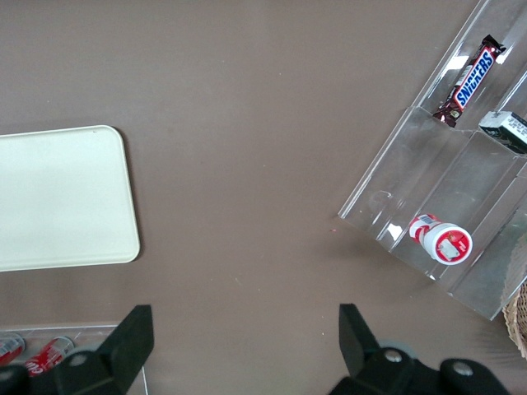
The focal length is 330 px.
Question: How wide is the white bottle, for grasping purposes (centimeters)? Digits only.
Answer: 4.5

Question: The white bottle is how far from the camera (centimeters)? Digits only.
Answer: 39.0

